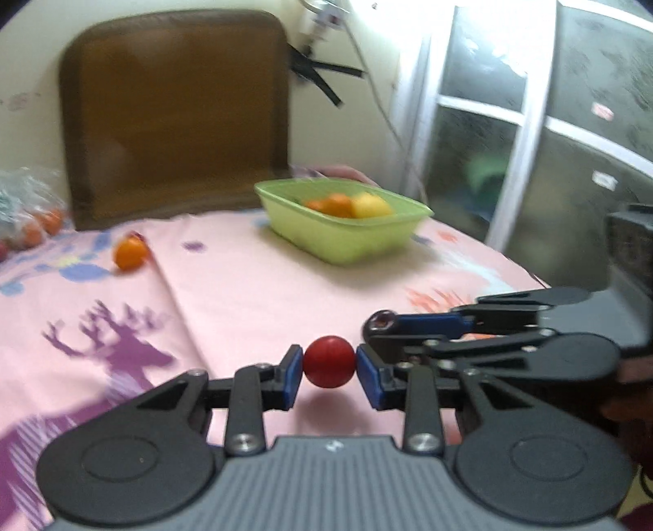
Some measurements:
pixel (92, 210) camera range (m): 0.338
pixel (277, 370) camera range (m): 0.112
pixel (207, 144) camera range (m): 0.410
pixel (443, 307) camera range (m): 0.261
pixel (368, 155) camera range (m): 0.643
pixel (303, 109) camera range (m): 0.496
